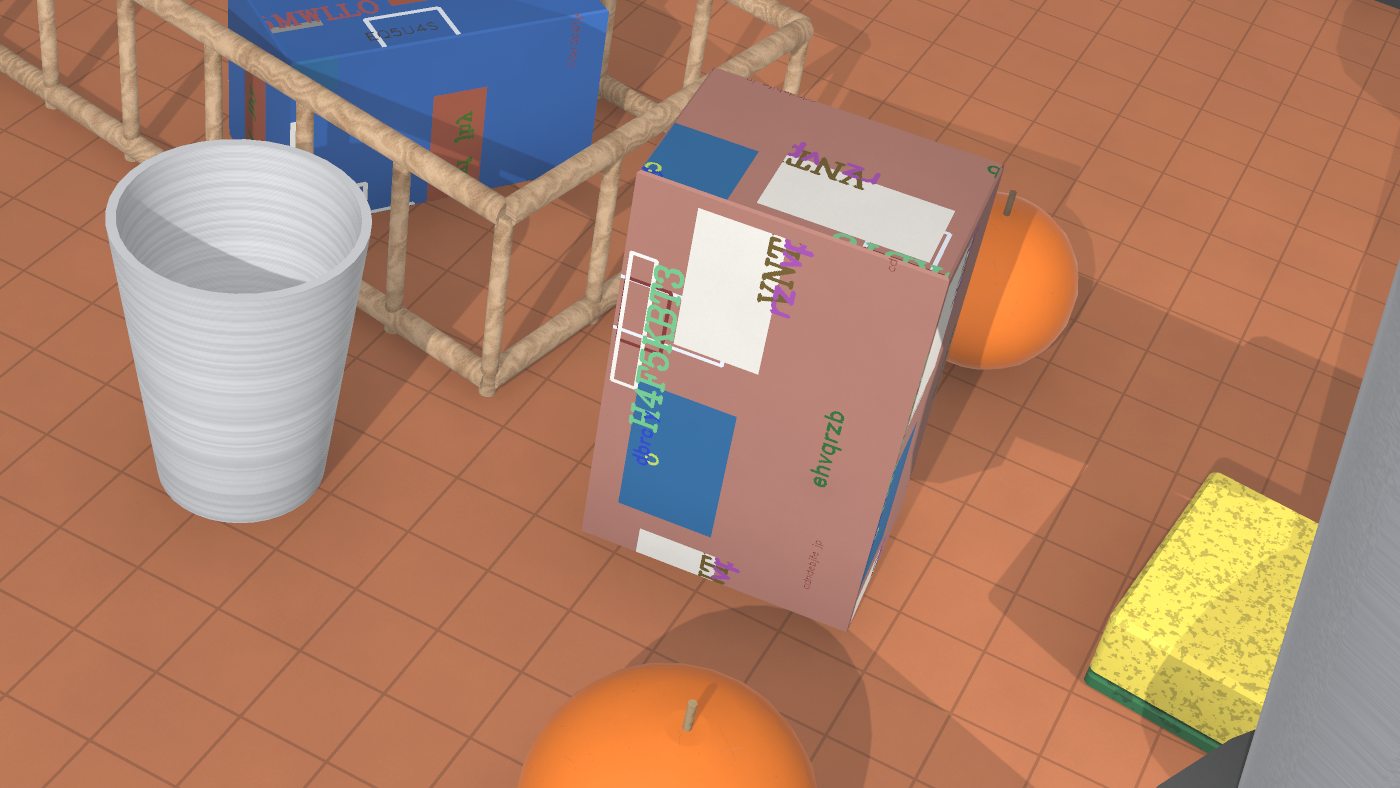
Say the depth of the cup at (239, 353).
~61 cm
Which lies at the greater depth: the point at (1051, 183) or the box at (780, 341)?
the point at (1051, 183)
Distance between the box at (780, 341) and the cup at (239, 353) please
~16 cm
The point at (959, 491) and the sponge at (1207, 616): distance?
~11 cm
Estimate the camera's range to the sponge at (1207, 616).
~65 cm
In the actual world, the point at (555, 585) is how far from the point at (852, 394)?
~13 cm
Looking at this photo, what's the depth of the point at (301, 439)?
~65 cm
Which of the two, the point at (959, 491) or the point at (775, 112), is further from the camera?
the point at (959, 491)
